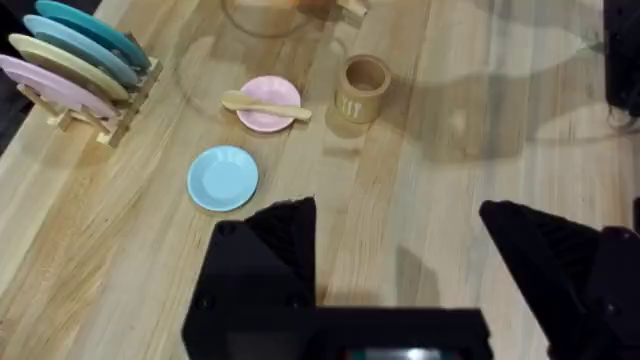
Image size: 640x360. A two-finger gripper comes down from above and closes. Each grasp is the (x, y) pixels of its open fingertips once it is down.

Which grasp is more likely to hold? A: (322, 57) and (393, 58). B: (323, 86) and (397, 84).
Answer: B

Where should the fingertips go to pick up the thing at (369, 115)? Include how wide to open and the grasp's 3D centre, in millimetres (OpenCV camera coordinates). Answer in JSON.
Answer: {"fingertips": [[329, 84], [393, 97]], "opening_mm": 78, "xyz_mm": [53, -110, 434]}

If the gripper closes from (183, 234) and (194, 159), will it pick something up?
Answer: No

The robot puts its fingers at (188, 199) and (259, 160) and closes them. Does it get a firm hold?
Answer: Yes

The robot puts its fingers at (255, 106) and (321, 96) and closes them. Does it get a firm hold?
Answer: No

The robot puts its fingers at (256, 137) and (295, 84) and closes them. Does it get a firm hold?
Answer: Yes

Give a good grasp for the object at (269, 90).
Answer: [[239, 128], [305, 99]]

